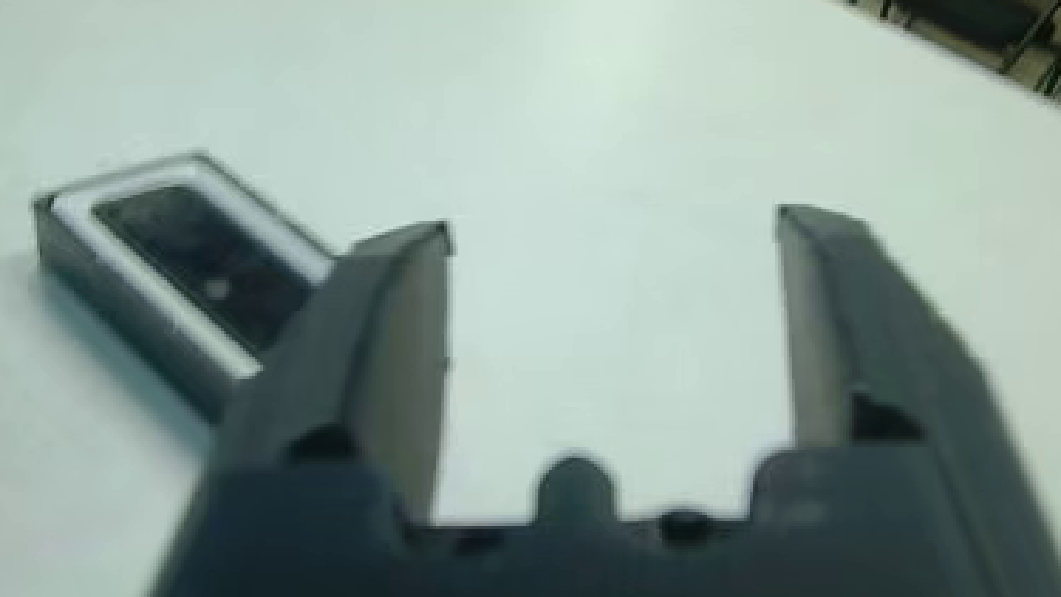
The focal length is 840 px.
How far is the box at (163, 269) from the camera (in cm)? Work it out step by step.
Actual span ≈ 5.1 cm
Edges: (111, 325), (243, 185)
Apparent span = √((243 - 111)² + (325 - 185)²) = 192 px
Distance = focal length · actual span / apparent span = 840 · 5.1 / 192 = 22.3 cm
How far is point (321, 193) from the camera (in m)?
0.28
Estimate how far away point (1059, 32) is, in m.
2.23
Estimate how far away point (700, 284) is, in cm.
30.0
